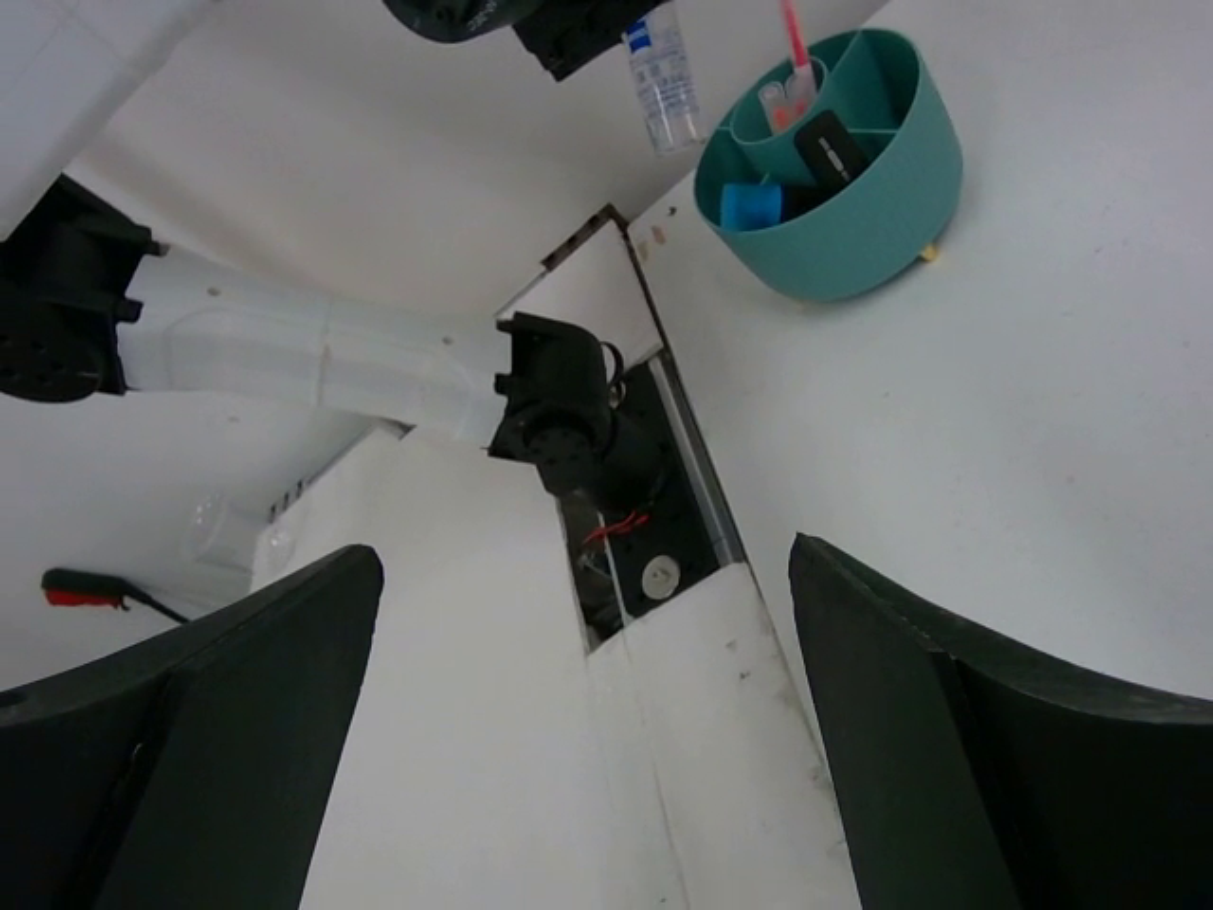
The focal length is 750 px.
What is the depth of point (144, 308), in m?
0.359
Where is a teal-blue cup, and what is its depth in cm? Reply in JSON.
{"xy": [831, 254], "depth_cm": 43.1}
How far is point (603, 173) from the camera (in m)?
0.697
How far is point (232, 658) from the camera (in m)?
0.092
